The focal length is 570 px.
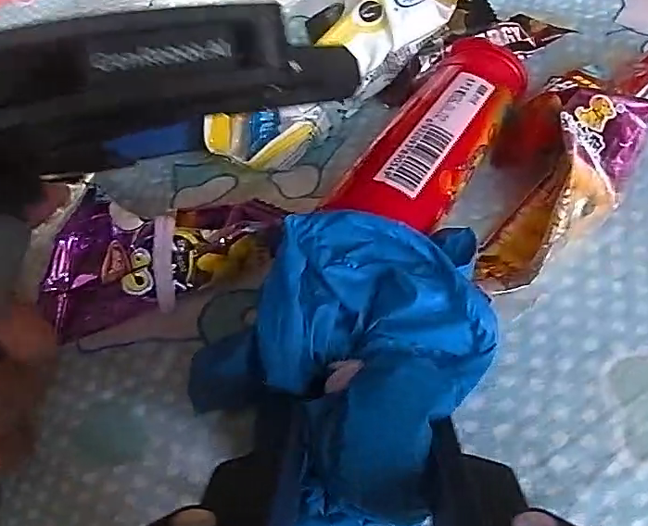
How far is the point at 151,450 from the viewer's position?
13.9 centimetres

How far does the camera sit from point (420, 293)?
0.374 feet

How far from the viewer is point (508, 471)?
3.57 inches

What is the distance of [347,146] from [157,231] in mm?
79

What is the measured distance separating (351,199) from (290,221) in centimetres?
2.5

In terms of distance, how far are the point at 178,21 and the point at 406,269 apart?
0.07 meters

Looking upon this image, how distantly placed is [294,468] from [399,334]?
34 mm

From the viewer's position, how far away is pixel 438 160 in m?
0.15

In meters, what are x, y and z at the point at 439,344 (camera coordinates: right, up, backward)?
(0.023, -0.016, -0.113)

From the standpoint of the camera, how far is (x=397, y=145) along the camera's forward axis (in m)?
0.15

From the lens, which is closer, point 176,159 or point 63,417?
point 63,417

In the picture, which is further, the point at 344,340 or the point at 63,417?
the point at 63,417

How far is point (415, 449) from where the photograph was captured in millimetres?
103

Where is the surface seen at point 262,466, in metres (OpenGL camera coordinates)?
(-0.011, -0.035, -0.094)

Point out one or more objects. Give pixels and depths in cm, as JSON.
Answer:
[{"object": "crumpled blue bag", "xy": [368, 316], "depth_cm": 11.7}]

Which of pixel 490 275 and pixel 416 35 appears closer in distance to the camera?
pixel 490 275

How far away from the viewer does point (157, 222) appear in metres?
0.16

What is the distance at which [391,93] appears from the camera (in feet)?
0.68
